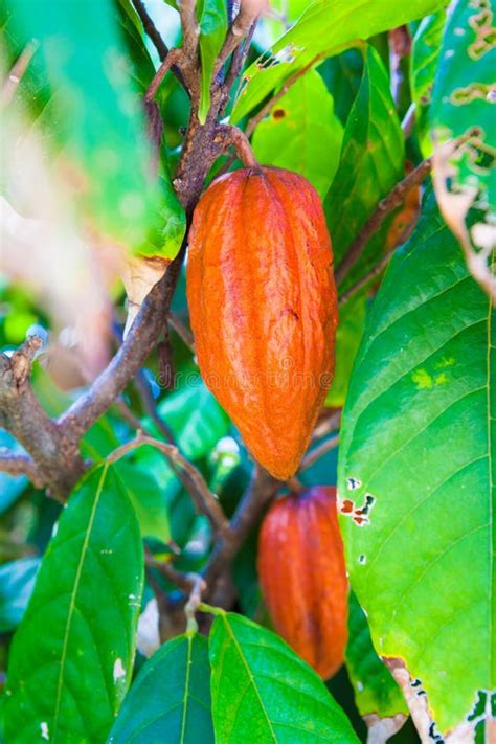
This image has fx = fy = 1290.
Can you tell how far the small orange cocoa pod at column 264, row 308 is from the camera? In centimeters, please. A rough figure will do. Close to 65 cm.
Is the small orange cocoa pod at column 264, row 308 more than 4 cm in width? yes
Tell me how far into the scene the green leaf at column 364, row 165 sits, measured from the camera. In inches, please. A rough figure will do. The camera is 32 in from the green leaf at column 364, row 165.
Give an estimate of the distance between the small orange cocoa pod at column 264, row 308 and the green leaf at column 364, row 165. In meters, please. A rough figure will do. About 0.21 m apart.
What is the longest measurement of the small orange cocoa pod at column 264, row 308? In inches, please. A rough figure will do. 6 in, roughly.
